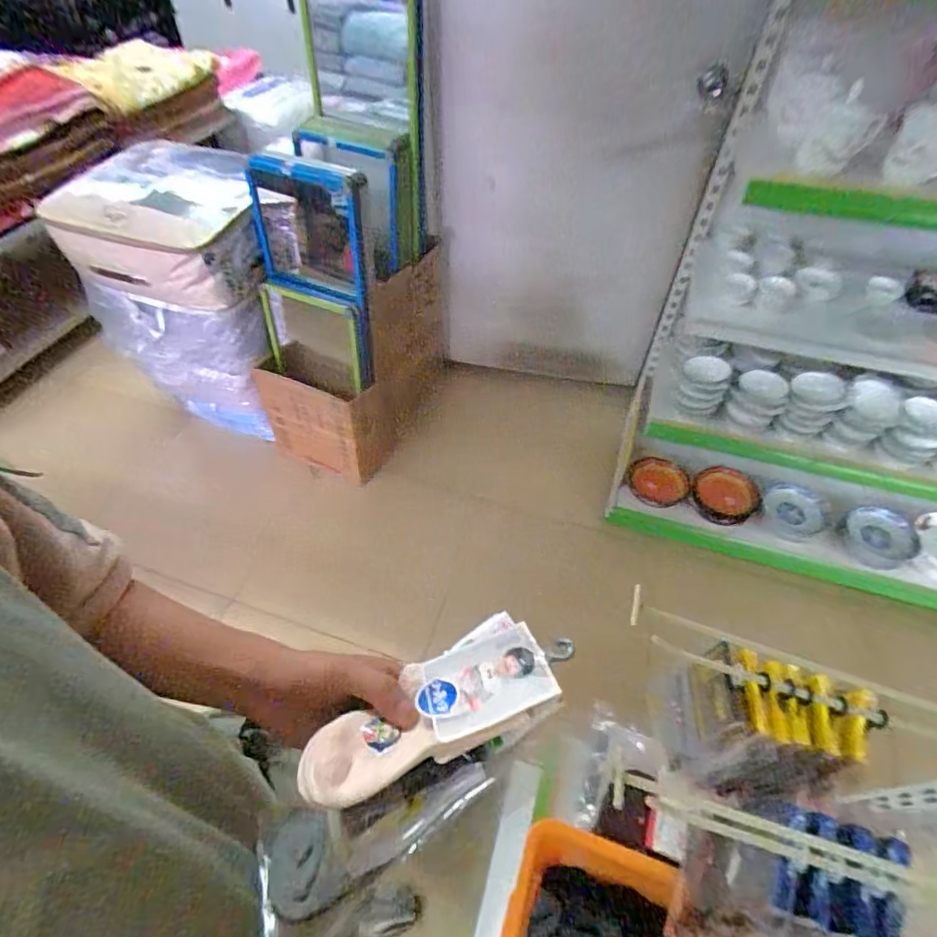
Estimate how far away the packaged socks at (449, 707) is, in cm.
32.7
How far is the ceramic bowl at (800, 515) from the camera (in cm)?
146.6
